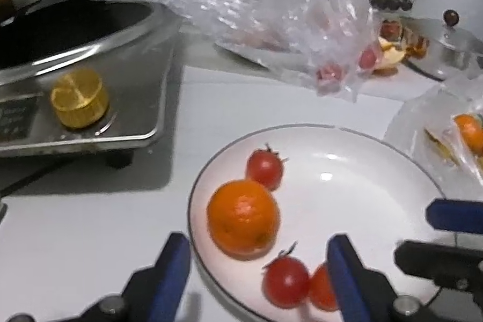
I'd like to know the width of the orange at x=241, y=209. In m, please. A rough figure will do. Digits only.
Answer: 0.04
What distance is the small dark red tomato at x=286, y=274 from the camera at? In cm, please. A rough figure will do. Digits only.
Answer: 17
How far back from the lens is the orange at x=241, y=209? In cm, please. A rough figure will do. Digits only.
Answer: 18
